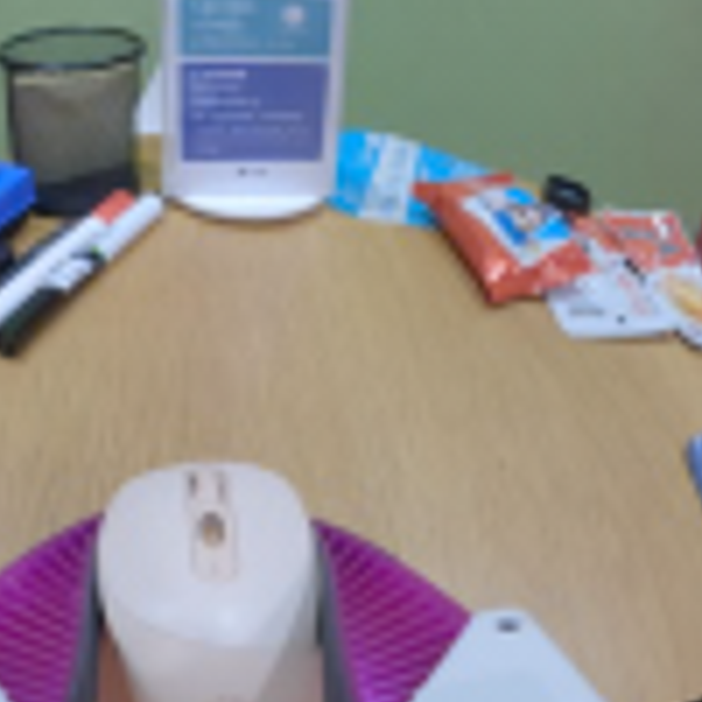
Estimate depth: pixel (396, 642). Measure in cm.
Looking through the camera, pixel (396, 642) is about 10.5 cm away.

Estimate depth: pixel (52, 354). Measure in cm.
Looking through the camera, pixel (52, 354) is about 25.1 cm away.

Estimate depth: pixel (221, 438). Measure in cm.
Looking through the camera, pixel (221, 438) is about 24.0 cm away.

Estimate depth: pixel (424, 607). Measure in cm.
Looking through the camera, pixel (424, 607) is about 11.8 cm away.

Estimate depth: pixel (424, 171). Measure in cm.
Looking through the camera, pixel (424, 171) is about 46.1 cm away.

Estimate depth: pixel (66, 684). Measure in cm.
Looking through the camera, pixel (66, 684) is about 8.2 cm away.

